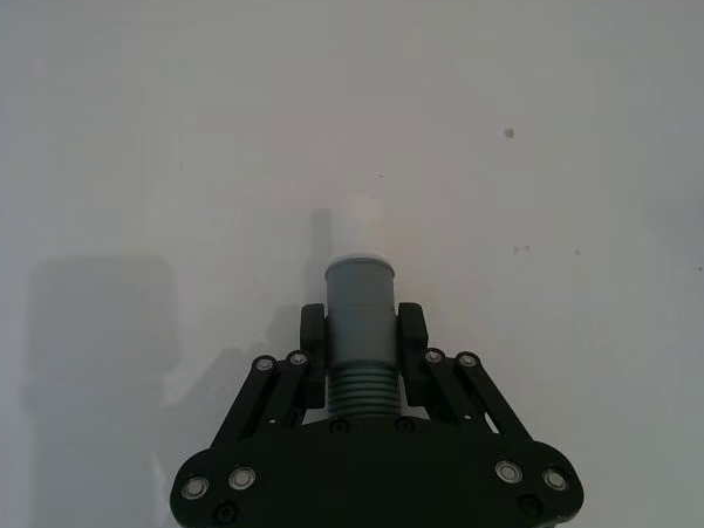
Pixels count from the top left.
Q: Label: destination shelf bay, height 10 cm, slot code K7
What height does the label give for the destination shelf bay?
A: The label gives a height of 10 cm.
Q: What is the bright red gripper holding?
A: The gripper is black, not red, and it is holding a grey cylindrical object with ridges near one end.
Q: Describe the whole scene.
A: A black two-fingered gripper reaches in from the bottom of the view with a grey, tube-like object between its jaws. Behind it is a plain pale surface with a few small dark specks. Soft shadows fall on the left side.
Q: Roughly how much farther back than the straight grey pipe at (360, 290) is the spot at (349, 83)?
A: It's 0.062 meters farther away.
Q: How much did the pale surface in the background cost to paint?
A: The photo can't show what it cost to paint, or whether it was painted at all.
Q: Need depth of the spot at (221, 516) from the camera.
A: Approximately 0.085 meters.
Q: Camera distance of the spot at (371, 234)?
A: It's about 0.170 meters away.
